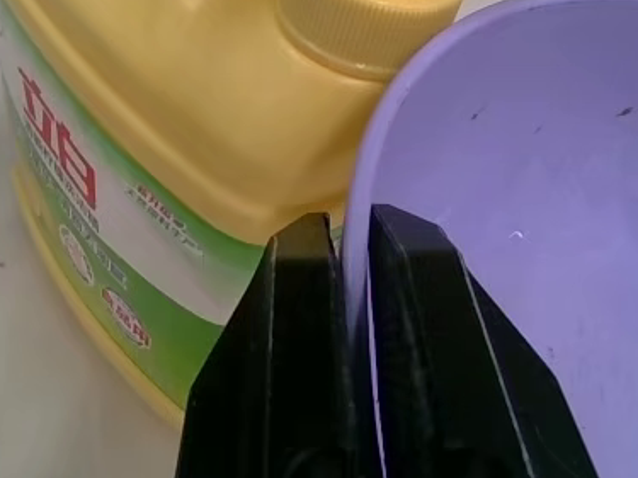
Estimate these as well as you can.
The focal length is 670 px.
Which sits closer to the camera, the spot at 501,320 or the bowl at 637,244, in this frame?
the spot at 501,320

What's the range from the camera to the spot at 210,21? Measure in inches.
5 inches

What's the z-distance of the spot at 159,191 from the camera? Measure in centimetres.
13 centimetres

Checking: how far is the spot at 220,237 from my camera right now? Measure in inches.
5 inches

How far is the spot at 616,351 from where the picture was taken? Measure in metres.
0.14 metres

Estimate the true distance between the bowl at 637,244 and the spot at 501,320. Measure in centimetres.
9 centimetres

